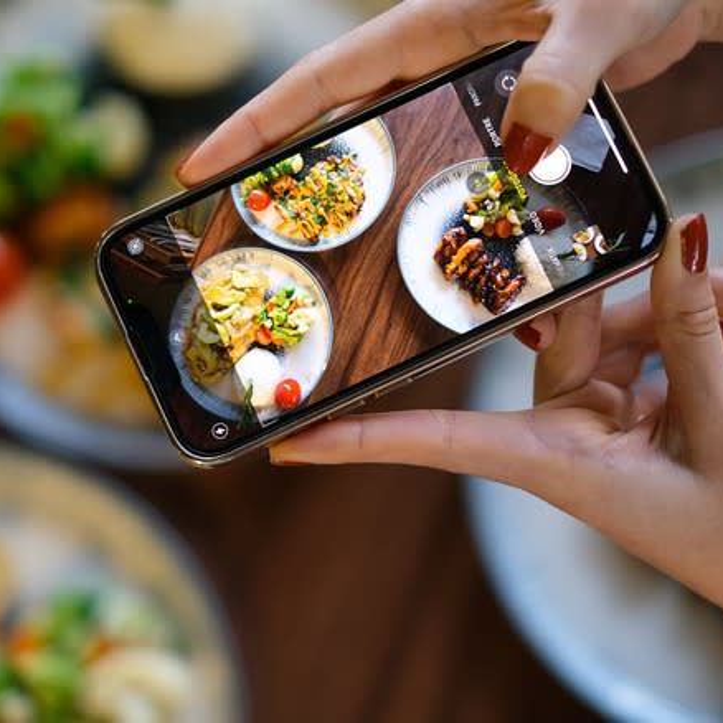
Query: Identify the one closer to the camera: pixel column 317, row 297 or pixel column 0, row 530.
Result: pixel column 317, row 297
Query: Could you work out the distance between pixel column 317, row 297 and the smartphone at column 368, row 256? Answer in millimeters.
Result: 17
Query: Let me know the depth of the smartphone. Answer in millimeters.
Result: 414
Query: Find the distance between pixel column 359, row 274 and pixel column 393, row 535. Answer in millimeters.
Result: 205
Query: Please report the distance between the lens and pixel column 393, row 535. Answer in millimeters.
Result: 599
